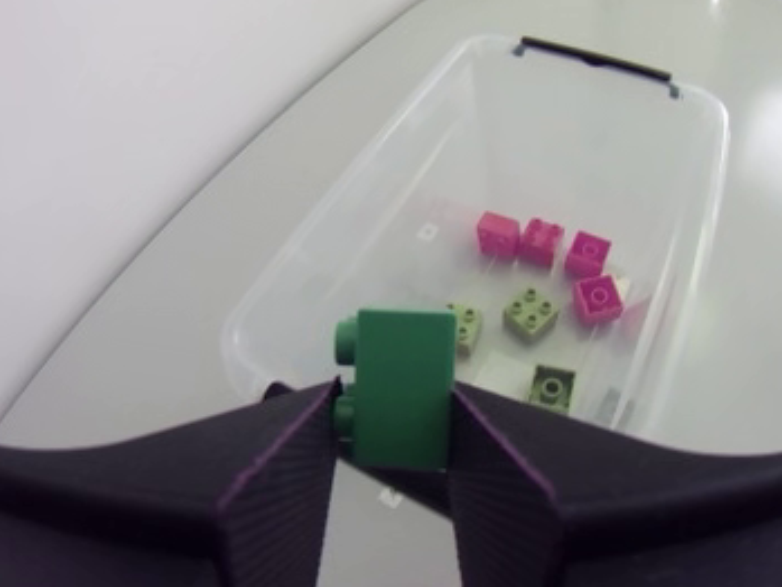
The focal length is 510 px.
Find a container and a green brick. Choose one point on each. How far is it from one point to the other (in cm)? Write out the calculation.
Container: at (561, 140), depth ≈ 35.9 cm
Green brick: at (393, 341), depth ≈ 10.2 cm
Difference across the image ≈ 16.6 cm
Depth difference = 35.9 - 10.2 = 25.7 cm
Distance = sqrt(difference across the image^2 + depth difference^2) = sqrt(16.6^2 + 25.7^2) = 30.6 cm
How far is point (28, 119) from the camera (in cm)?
36.4
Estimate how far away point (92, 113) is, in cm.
42.1
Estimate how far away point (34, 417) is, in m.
0.41
